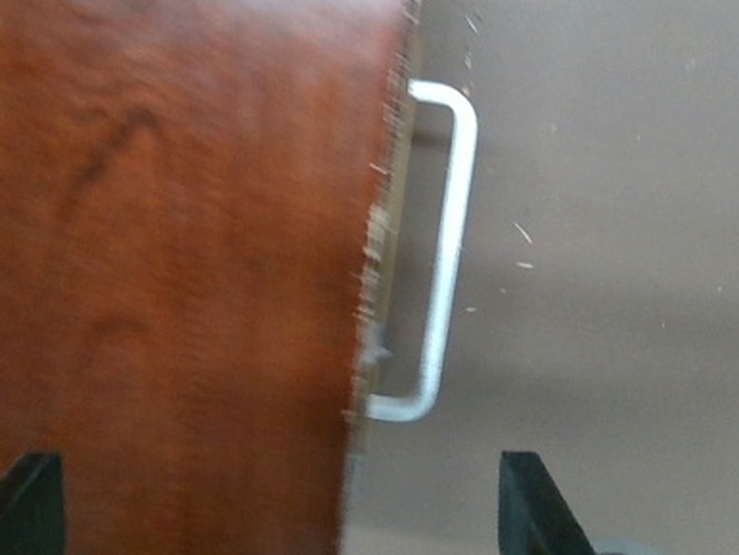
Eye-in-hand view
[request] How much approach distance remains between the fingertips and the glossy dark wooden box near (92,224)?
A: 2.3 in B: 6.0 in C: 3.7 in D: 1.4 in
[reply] B: 6.0 in
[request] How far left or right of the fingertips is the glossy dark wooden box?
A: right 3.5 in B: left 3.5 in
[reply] B: left 3.5 in
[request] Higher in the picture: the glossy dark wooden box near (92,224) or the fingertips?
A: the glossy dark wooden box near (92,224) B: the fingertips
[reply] A: the glossy dark wooden box near (92,224)
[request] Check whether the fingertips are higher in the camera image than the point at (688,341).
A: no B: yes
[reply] A: no
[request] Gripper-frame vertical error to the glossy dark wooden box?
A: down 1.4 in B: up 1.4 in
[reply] B: up 1.4 in
